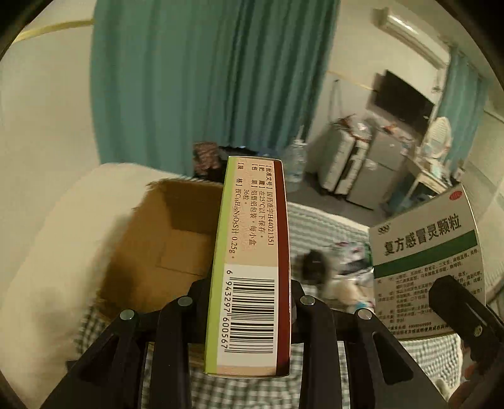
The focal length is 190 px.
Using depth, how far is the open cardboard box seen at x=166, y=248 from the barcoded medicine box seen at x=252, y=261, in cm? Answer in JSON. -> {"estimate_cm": 36.1}
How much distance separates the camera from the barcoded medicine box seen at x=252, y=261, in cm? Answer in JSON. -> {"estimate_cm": 8.0}
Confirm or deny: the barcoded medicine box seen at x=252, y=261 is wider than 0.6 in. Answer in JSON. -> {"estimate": true}
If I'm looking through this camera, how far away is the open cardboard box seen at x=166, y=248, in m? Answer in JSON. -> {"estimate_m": 0.393}
